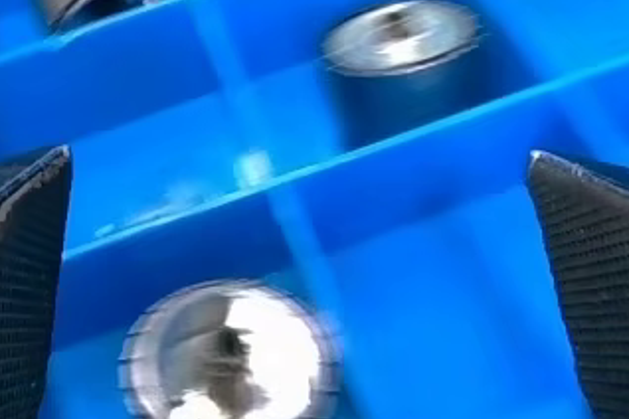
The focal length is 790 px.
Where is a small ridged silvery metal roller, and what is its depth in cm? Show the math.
Pixel: (400, 60)
Edges: (333, 87), (480, 40)
Apparent span = √((480 - 333)² + (87 - 40)²) = 154 px
Real span ≈ 3.0 cm
Depth = focal length · real span / apparent span = 790 · 3.0 / 154 = 15.4 cm
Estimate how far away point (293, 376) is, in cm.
12.4
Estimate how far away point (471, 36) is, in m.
0.15
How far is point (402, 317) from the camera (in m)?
0.14
